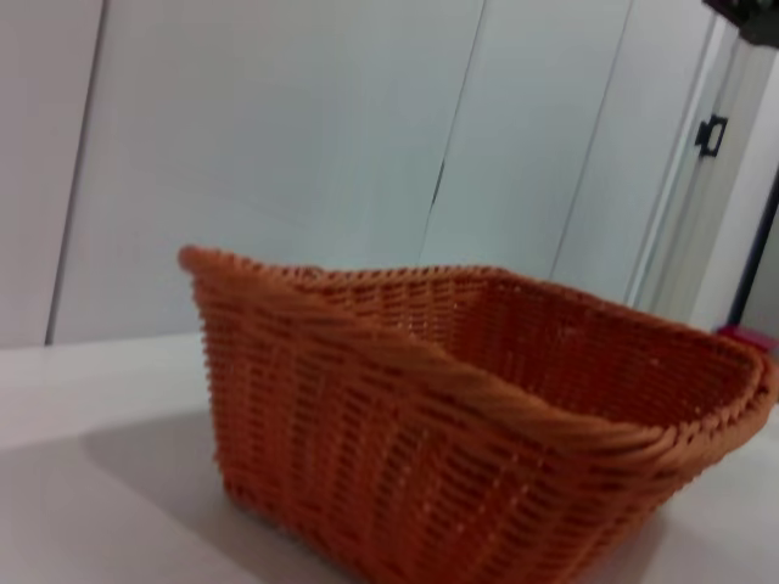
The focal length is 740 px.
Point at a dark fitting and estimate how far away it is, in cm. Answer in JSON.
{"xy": [712, 132], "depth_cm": 245.7}
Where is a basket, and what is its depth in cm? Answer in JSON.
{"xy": [487, 415], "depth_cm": 21.0}
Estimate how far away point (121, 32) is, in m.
0.42
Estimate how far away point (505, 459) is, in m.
0.22
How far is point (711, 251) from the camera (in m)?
2.50
